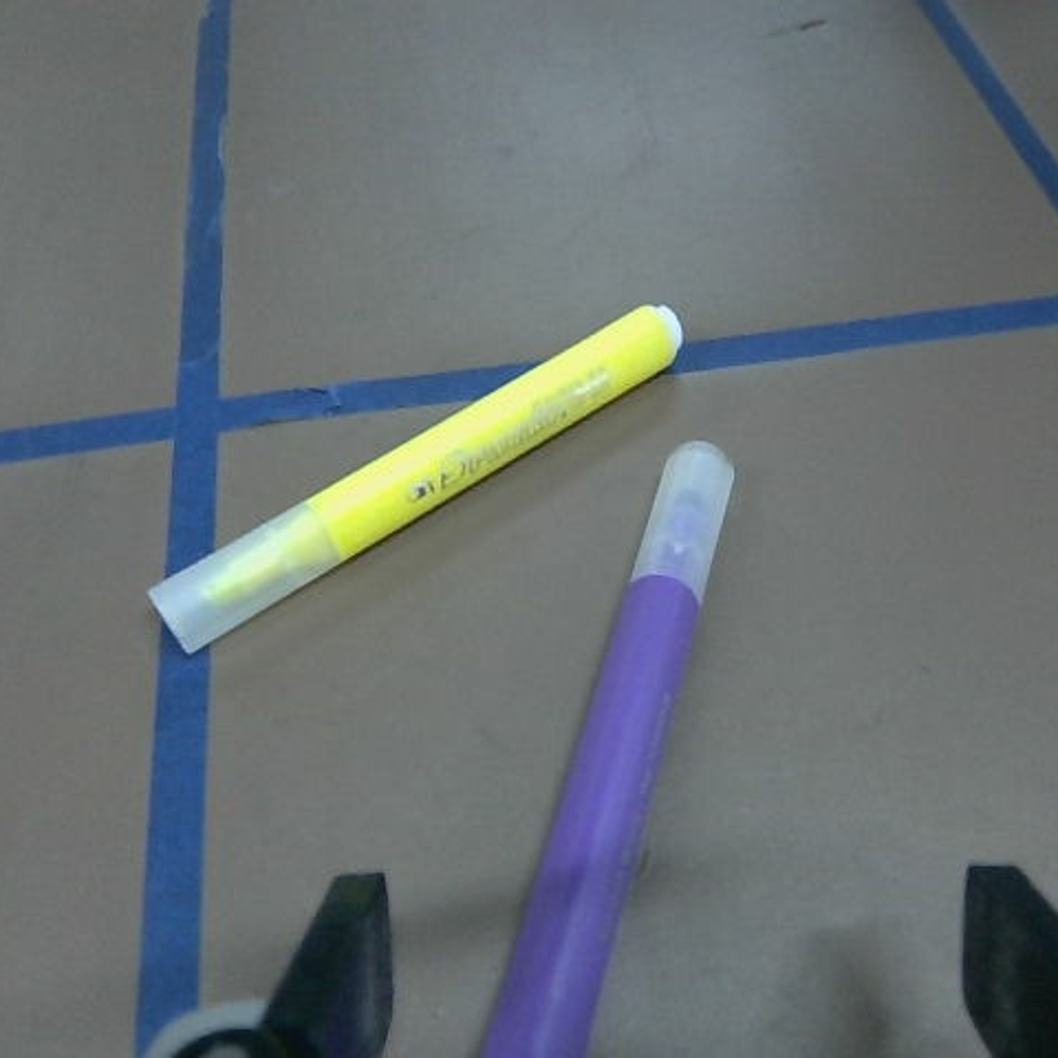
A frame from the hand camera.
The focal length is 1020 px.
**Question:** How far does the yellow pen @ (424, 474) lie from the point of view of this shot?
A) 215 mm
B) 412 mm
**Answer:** A) 215 mm

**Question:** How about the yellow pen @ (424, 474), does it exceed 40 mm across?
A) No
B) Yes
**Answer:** A) No

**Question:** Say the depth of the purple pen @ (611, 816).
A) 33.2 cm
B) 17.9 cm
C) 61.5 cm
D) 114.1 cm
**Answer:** B) 17.9 cm

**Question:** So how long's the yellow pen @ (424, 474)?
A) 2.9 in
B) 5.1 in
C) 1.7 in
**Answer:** B) 5.1 in

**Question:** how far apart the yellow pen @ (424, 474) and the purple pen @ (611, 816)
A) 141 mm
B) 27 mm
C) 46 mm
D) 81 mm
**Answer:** D) 81 mm

